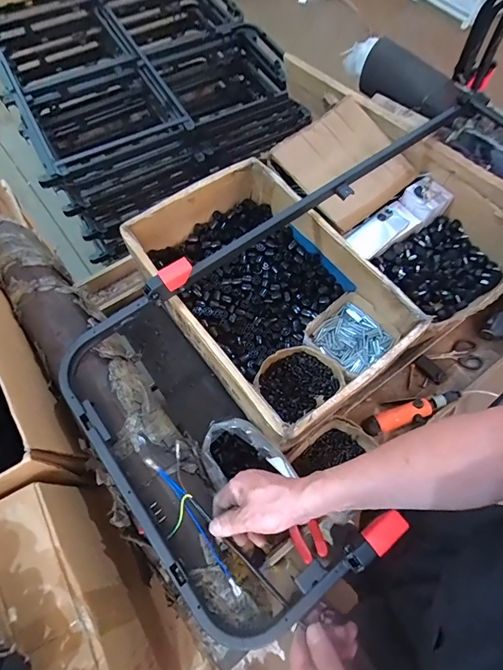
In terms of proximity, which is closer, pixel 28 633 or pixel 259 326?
pixel 28 633

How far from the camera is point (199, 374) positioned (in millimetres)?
812

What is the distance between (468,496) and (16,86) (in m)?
1.886

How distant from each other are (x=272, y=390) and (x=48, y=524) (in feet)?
1.371

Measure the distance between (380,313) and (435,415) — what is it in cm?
24.5

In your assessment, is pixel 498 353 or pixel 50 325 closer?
pixel 50 325

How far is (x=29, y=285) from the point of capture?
2.167ft

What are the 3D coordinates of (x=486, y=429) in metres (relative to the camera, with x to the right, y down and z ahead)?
(0.244, 0.099, 0.386)

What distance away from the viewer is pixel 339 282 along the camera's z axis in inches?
32.46

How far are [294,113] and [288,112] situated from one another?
0.027 meters

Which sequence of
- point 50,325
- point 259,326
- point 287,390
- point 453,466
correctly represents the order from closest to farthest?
point 453,466, point 50,325, point 287,390, point 259,326

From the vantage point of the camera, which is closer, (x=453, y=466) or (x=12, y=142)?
(x=453, y=466)

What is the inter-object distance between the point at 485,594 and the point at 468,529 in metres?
0.179

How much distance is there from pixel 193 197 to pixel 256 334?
32.8 centimetres

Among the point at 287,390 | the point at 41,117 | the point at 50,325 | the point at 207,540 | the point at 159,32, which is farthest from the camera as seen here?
the point at 159,32

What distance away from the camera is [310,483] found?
1.429 feet

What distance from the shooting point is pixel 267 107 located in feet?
5.418

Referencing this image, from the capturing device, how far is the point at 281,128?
1761 mm

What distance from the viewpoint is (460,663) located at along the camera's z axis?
316 millimetres

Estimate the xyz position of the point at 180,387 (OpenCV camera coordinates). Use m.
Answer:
(-0.151, 0.113, 0.791)

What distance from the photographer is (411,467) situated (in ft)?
1.324

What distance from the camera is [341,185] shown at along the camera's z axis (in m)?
0.736

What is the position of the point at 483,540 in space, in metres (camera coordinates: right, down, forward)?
(0.268, 0.238, 0.429)
